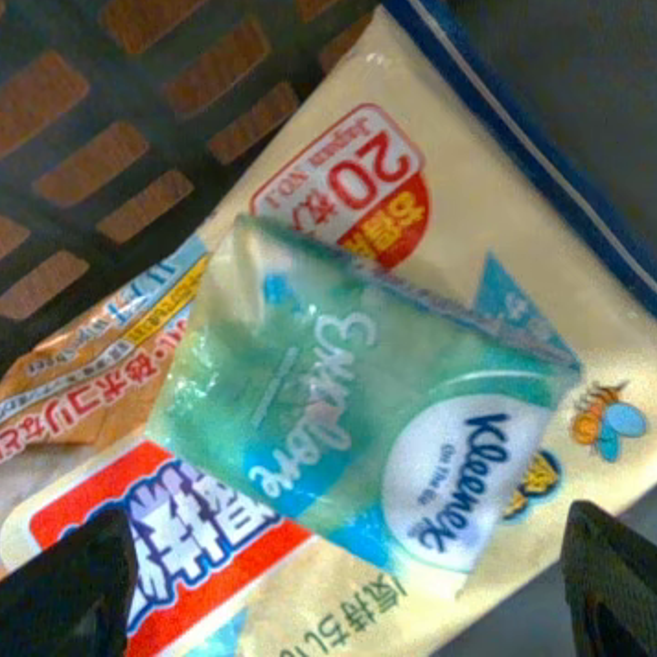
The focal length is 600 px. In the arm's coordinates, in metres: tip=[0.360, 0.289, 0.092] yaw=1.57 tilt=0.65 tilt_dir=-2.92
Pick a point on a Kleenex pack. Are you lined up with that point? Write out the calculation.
Kleenex pack: at (370, 418)
Going straight down, the gripper lands at: (362, 523)
Offset right in the picture ≈ 0.002 m
Offset up in the picture ≈ 0.019 m
Picture right, in the arm's axes = (cos(yaw), sin(yaw)) = (cos(1.57), sin(1.57)) = (0.001, 1.000)
Picture up, in the arm's axes = (-sin(yaw), cos(yaw)) = (-1.000, 0.001)
Move = offset right * picture right + offset up * picture up = 0.002 * (0.001, 1.000) + 0.019 * (-1.000, 0.001) = (-0.019, 0.002) m
Goal = tip + move = (0.360, 0.289) + (-0.019, 0.002) = (0.341, 0.291) m
Distance to move = sqrt((-0.019)^2 + 0.002^2) = 0.019 m
Lined up (within 0.02 m)? 0.019 < 0.02, so yes
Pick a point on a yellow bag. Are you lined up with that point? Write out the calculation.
Yellow bag: at (643, 341)
Going straight down, the gripper lands at: (362, 523)
Offset right in the picture ≈ 0.061 m
Offset up in the picture ≈ 0.037 m
Picture right, in the arm's axes = (cos(yaw), sin(yaw)) = (cos(1.57), sin(1.57)) = (0.001, 1.000)
Picture up, in the arm's axes = (-sin(yaw), cos(yaw)) = (-1.000, 0.001)
Move = offset right * picture right + offset up * picture up = 0.061 * (0.001, 1.000) + 0.037 * (-1.000, 0.001) = (-0.037, 0.061) m
Goal = tip + move = (0.360, 0.289) + (-0.037, 0.061) = (0.323, 0.350) m
Distance to move = sqrt((-0.037)^2 + 0.061^2) = 0.071 m
Lined up (within 0.02 m)? 0.071 >= 0.02, so no
